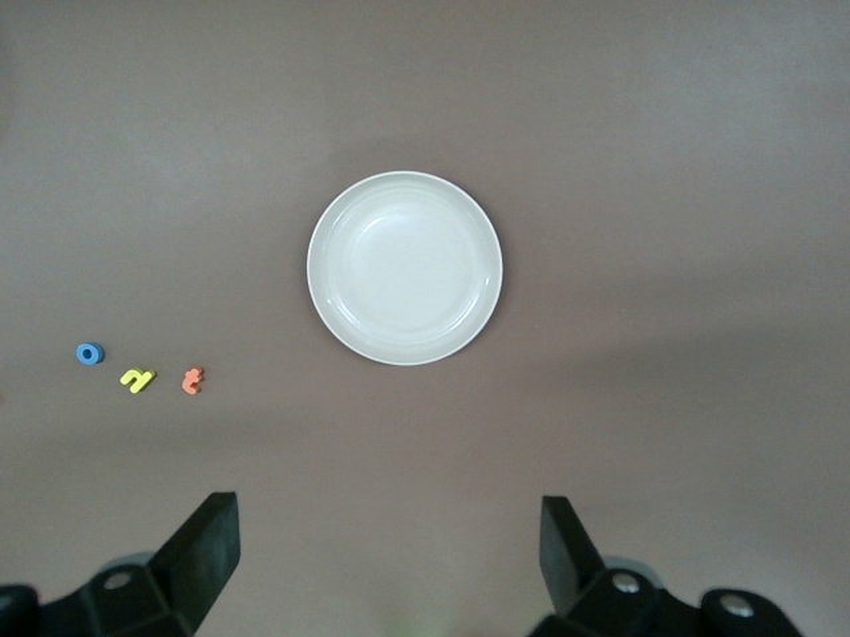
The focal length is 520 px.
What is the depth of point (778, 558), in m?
0.606
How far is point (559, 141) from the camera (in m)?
0.508
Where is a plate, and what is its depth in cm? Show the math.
Location: (405, 252)
Edge pixels: (307, 268), (501, 268)
Apparent size = 501 - 307 = 194 px
Physical size: about 19.7 cm
Depth = focal length * physical size / apparent size = 520 * 19.7 / 194 = 52.8 cm
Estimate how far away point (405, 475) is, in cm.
60.0
